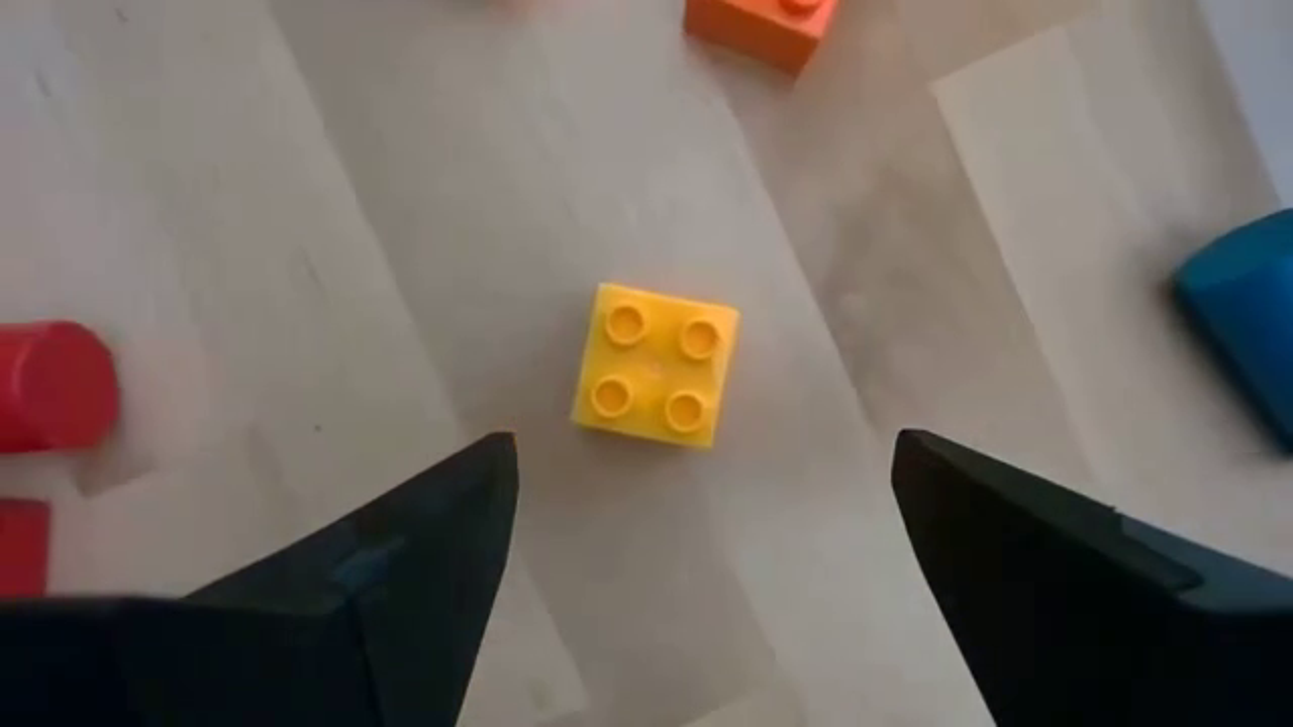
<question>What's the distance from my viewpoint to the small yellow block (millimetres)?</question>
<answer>In this image, the depth of the small yellow block is roughly 144 mm.</answer>
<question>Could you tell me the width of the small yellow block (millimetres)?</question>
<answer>The real width of the small yellow block is roughly 32 mm.</answer>
